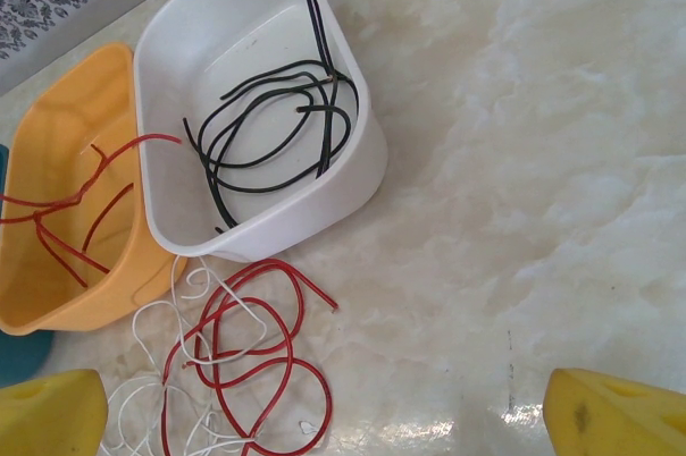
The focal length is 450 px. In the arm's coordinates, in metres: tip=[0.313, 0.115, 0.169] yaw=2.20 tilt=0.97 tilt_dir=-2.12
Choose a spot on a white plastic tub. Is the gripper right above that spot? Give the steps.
White plastic tub: at (237, 25)
Spot straight below the gripper: (480, 407)
Error right in the image ≈ -0.160 m
Error up in the image ≈ 0.318 m
Image right, in the arm's axes = (cos(yaw), sin(yaw)) = (cos(2.20), sin(2.20)) = (-0.589, 0.808)
Image up, in the arm's axes = (-sin(yaw), cos(yaw)) = (-0.808, -0.589)
Move = error right · image right + error up · image up = -0.160 · (-0.589, 0.808) + 0.318 · (-0.808, -0.589) = (-0.163, -0.317) m
Goal = tip + move = (0.313, 0.115) + (-0.163, -0.317) = (0.150, -0.202) m
Length of the move = √((-0.163)² + (-0.317)²) = 0.356 m
Lined up (within 0.02 m)? 0.356 ≥ 0.02, so no
